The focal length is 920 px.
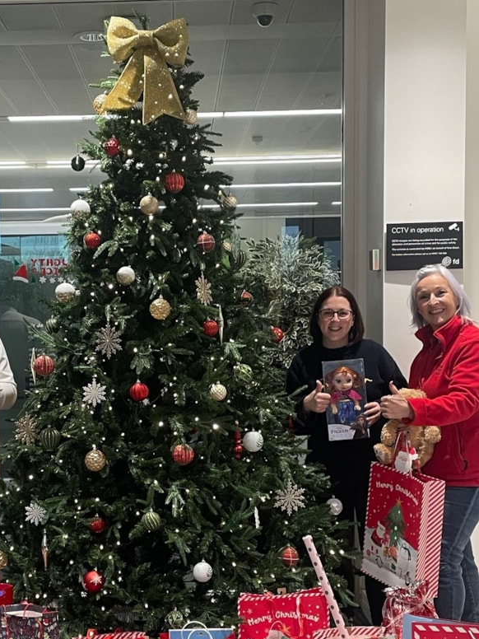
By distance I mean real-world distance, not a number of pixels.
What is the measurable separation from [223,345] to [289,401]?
38 cm

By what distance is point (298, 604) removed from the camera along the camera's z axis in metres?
3.15

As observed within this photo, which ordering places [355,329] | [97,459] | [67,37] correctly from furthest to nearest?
[67,37]
[355,329]
[97,459]

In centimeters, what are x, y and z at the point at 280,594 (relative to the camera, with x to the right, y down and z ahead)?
(14, 98, 326)

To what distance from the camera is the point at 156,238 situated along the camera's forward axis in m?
3.38

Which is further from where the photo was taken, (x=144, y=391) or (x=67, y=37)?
(x=67, y=37)

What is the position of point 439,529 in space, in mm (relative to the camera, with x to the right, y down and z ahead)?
(727, 770, 3418)

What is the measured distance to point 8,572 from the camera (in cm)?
326

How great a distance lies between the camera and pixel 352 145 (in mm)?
4654

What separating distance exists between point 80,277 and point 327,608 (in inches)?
59.5

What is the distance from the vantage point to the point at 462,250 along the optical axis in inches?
173

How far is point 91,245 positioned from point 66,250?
99 cm

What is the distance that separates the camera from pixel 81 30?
15.1 ft

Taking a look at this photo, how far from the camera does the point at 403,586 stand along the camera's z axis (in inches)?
134

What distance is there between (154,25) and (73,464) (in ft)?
7.91

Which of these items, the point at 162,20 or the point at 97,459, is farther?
the point at 162,20

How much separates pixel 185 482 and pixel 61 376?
618 mm

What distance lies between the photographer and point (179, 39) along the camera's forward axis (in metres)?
3.57

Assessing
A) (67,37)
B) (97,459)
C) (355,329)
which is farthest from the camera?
(67,37)

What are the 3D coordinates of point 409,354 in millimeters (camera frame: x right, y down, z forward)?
(763, 164, 4276)

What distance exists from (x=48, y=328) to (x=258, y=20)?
2043 millimetres

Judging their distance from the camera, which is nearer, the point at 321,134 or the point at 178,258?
the point at 178,258

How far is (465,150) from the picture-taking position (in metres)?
4.57
